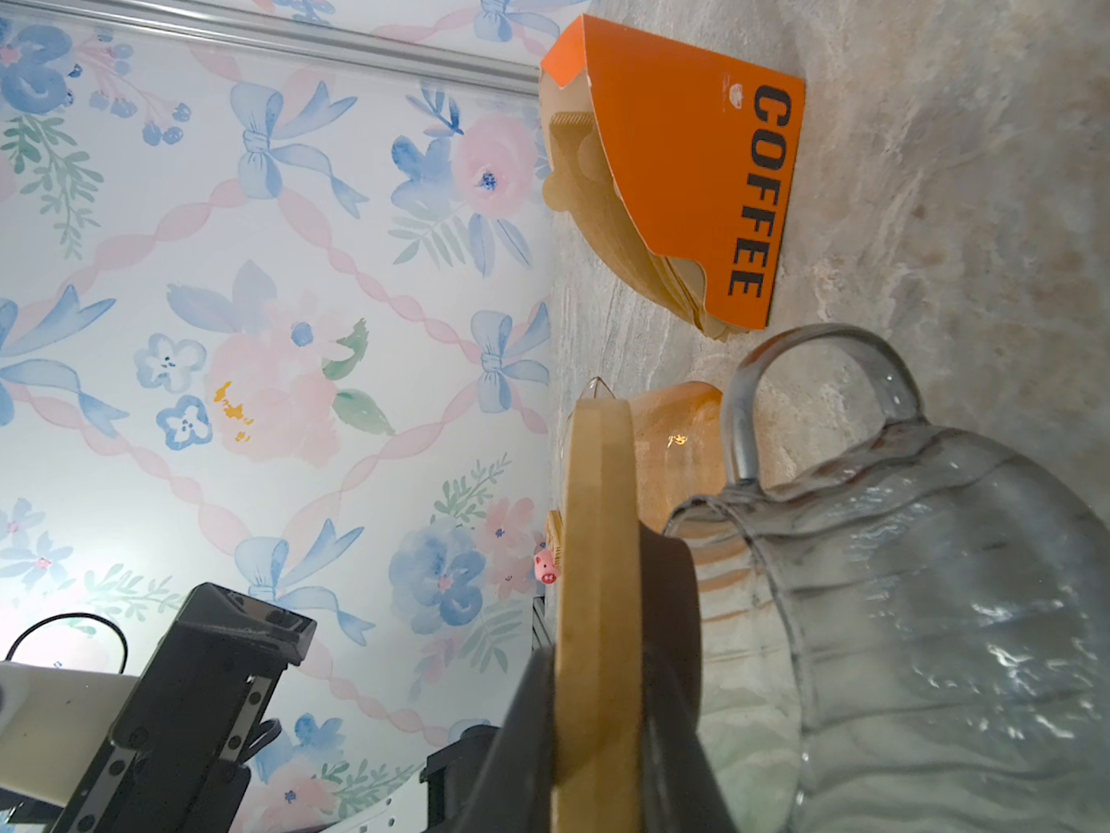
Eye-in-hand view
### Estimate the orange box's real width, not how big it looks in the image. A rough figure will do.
11 centimeters, roughly.

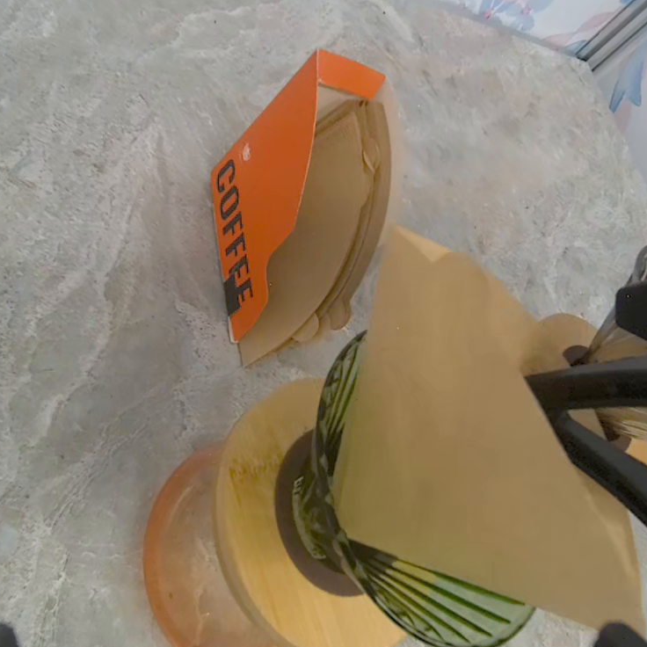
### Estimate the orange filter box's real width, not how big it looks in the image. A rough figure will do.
11 centimeters, roughly.

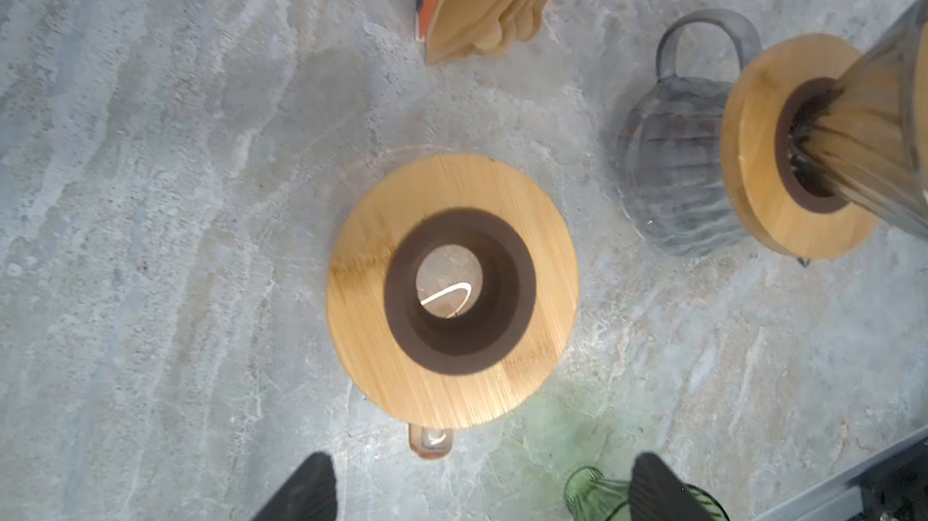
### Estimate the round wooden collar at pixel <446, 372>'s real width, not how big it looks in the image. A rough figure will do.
10 centimeters, roughly.

